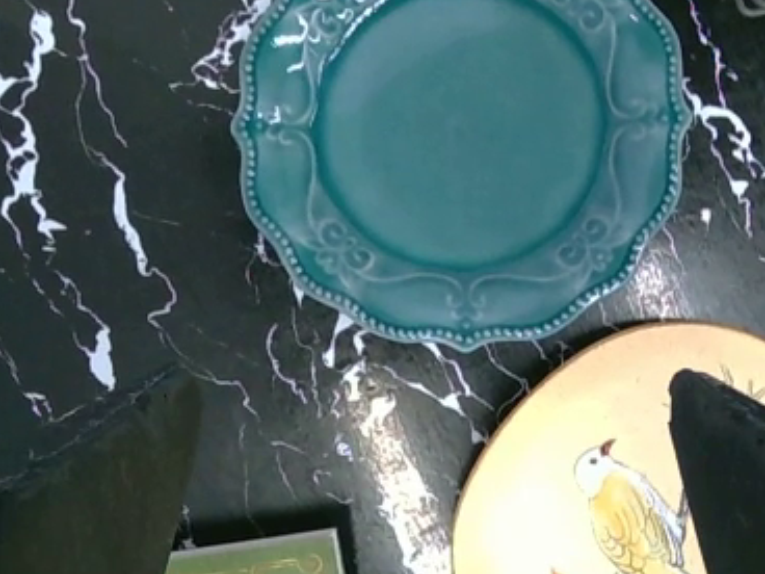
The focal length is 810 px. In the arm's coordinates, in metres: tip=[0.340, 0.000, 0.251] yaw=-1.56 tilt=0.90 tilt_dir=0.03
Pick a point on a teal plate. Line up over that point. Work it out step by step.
Teal plate: at (460, 121)
Where the gripper would land: (452, 341)
Gap right in the image ≈ 0.002 m
Gap up in the image ≈ 0.103 m
Image right, in the arm's axes = (cos(yaw), sin(yaw)) = (cos(-1.56), sin(-1.56)) = (0.011, -1.000)
Image up, in the arm's axes = (-sin(yaw), cos(yaw)) = (1.000, 0.011)
Move = gap right × image right + gap up × image up = 0.002 × (0.011, -1.000) + 0.103 × (1.000, 0.011) = (0.103, -0.001) m
New position = tip + move = (0.340, 0.000) + (0.103, -0.001) = (0.443, -0.001) m
Length of the move = √(0.103² + (-0.001)²) = 0.103 m
Lined up before moving (within 0.02 m)? 0.103 ≥ 0.02, so no
